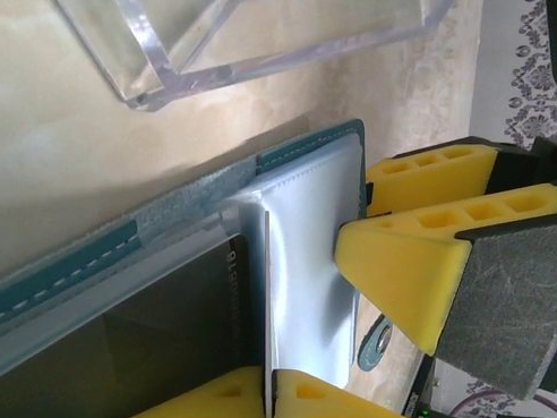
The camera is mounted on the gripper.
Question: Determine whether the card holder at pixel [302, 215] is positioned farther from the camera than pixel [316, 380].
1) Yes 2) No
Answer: 1

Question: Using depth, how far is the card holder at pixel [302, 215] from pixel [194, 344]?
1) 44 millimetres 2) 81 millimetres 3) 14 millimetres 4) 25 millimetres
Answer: 1

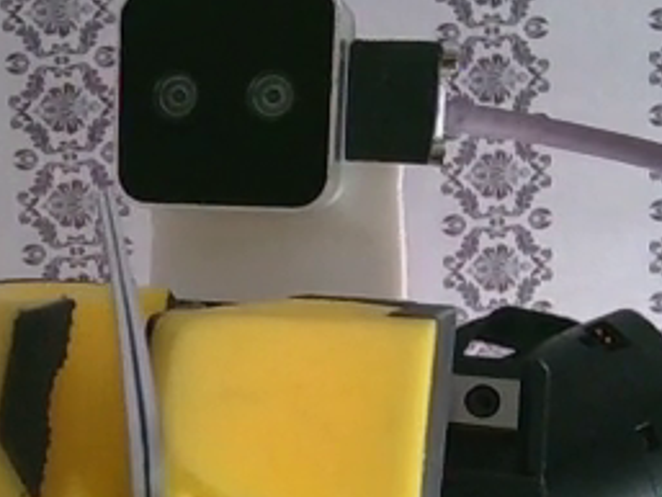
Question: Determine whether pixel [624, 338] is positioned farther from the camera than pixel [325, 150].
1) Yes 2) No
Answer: 1

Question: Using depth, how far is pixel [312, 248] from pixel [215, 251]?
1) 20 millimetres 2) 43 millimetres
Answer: 1

